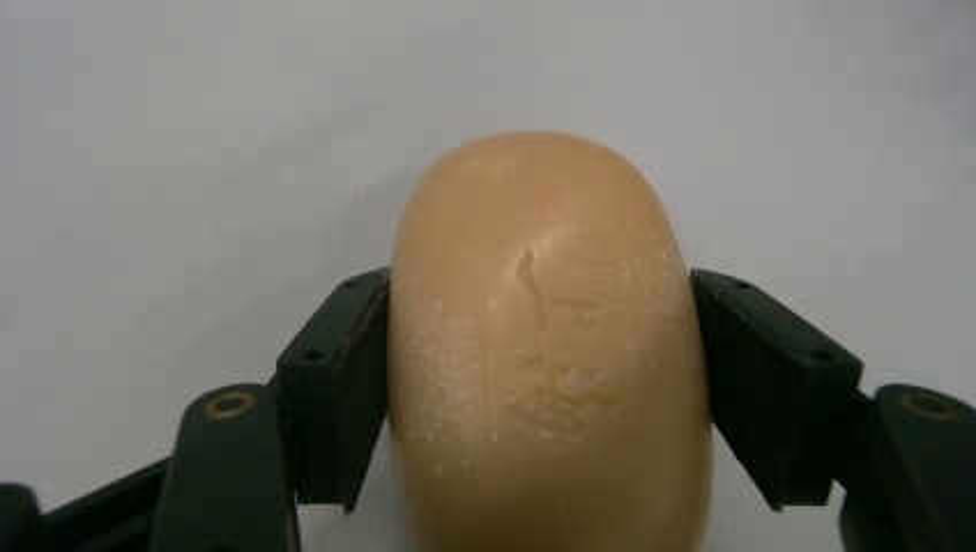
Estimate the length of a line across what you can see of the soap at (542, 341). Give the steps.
True size ≈ 5.3 cm
Endpoints: (390, 341), (698, 341)
Apparent size = 698 - 390 = 308 px
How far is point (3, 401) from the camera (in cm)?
11.5
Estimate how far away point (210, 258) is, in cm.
12.9
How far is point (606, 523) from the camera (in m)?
0.073
